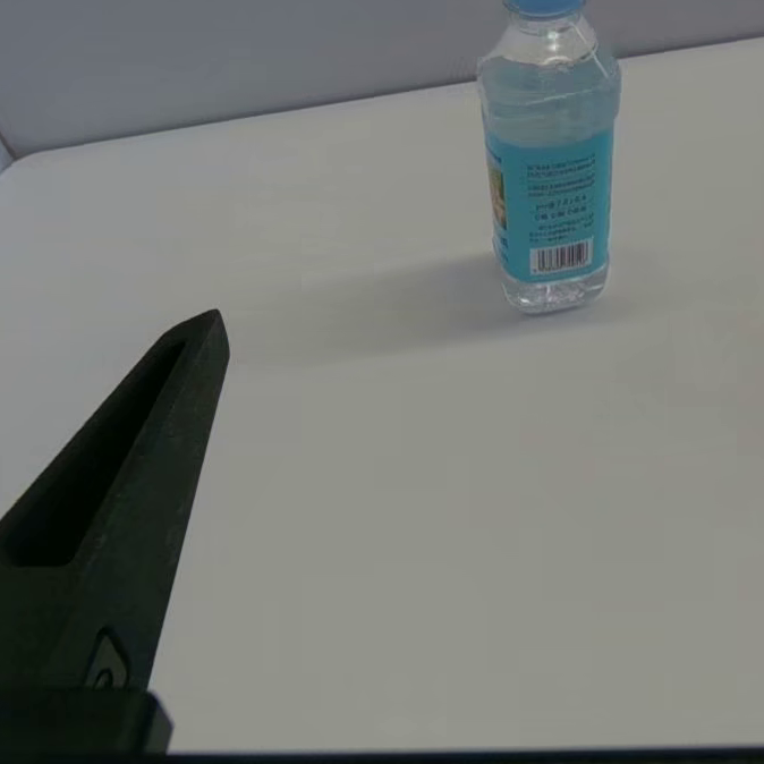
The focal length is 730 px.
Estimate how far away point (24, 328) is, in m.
0.43
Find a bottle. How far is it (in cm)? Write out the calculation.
Position in the image: (550, 82)
Edges: (484, 130), (612, 130)
Apparent span = 612 - 484 = 128 px
Real span ≈ 5.5 cm
Depth = focal length · real span / apparent span = 730 · 5.5 / 128 = 31.4 cm
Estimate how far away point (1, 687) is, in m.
0.06
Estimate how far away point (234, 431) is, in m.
0.36
